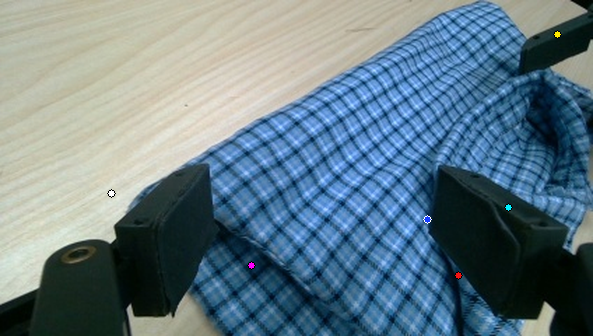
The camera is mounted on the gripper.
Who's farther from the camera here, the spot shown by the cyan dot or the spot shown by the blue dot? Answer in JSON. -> {"value": "spot shown by the blue dot"}
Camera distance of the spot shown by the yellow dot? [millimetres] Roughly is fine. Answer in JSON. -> {"value_mm": 177}
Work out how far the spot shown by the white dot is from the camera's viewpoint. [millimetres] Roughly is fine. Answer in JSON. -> {"value_mm": 134}
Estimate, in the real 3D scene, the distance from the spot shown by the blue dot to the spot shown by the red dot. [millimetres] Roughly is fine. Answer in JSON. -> {"value_mm": 28}
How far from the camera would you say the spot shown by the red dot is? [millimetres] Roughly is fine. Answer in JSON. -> {"value_mm": 133}
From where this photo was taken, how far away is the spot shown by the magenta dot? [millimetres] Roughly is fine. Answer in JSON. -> {"value_mm": 129}
